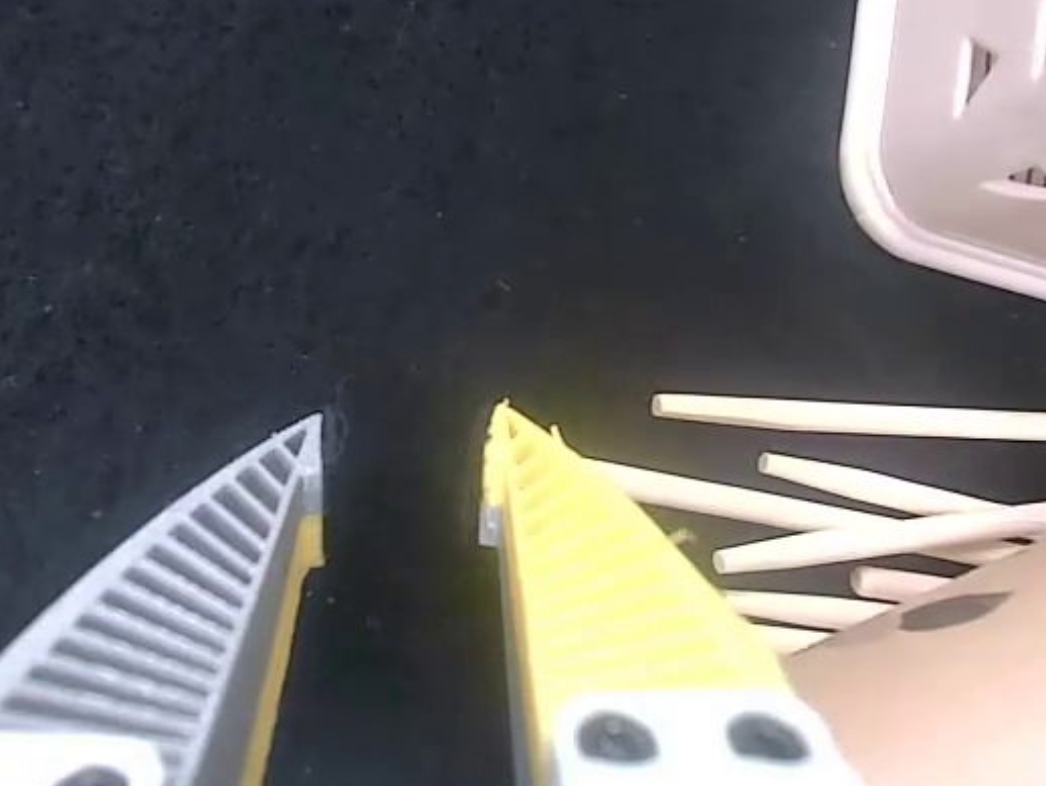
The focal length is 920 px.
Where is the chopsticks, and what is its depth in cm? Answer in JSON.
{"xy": [857, 487], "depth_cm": 16.6}
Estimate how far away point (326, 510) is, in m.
0.148
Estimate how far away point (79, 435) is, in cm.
14.3
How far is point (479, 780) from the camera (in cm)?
14.7
